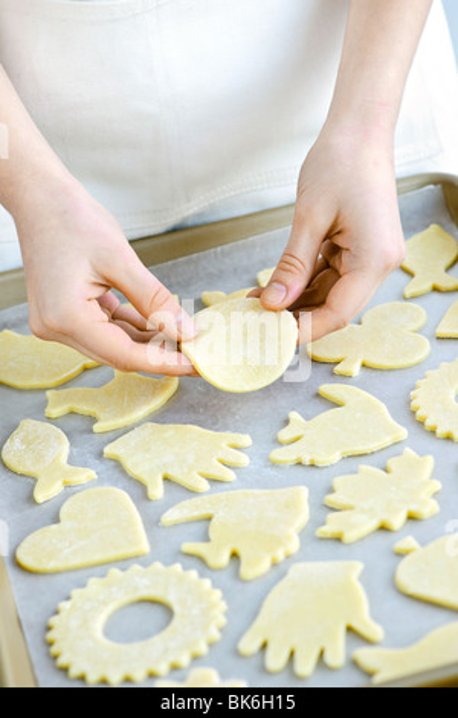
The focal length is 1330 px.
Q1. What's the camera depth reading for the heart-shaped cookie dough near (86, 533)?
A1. around 72.0 centimeters

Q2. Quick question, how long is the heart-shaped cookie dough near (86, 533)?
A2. around 6.9 centimeters

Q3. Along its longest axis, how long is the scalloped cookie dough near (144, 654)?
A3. around 8.8 centimeters

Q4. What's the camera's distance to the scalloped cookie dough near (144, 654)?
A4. around 64.4 centimeters

